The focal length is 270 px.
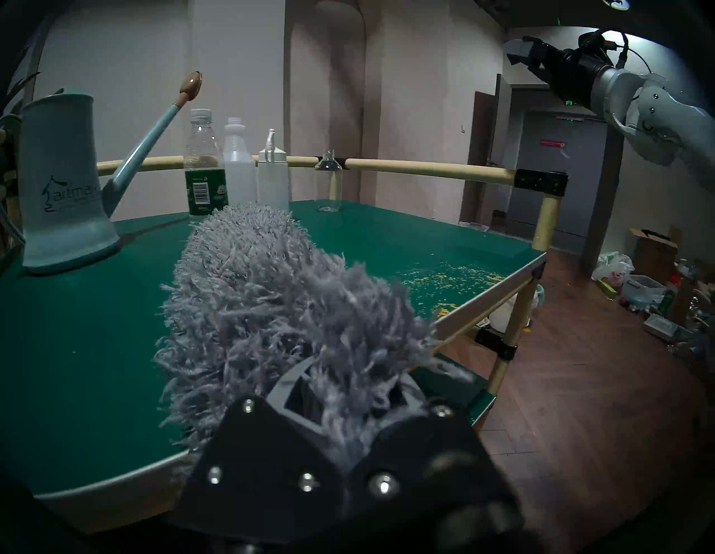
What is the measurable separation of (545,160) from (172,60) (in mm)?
5553

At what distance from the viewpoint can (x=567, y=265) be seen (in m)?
2.800

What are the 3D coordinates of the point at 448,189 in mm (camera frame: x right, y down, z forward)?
(1159, -1029, 3169)

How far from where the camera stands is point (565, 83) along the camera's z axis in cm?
29.4

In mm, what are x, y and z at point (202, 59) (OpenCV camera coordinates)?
(-701, -1017, 1085)

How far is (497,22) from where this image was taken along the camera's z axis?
292.1cm

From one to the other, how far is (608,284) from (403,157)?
2280 mm

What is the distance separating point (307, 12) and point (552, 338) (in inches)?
100.49

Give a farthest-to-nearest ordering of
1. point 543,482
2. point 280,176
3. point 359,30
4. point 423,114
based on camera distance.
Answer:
point 423,114
point 359,30
point 543,482
point 280,176

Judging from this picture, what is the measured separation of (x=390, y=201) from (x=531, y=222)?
3.775 metres

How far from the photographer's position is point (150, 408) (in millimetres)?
117

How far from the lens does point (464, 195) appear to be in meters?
3.491

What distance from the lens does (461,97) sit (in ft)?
9.327

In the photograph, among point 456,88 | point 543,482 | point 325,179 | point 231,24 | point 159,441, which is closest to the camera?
point 159,441

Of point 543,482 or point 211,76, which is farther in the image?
point 211,76

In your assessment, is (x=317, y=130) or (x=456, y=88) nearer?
(x=317, y=130)

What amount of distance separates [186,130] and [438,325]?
160.6 centimetres

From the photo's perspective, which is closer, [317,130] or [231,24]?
[231,24]

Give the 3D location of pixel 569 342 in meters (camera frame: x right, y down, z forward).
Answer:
(1.306, 0.402, 1.451)

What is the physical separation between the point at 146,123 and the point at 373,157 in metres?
1.490

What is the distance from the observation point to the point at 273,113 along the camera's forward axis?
140.6 centimetres

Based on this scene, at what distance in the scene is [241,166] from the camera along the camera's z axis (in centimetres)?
48.3

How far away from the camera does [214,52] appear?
1104mm
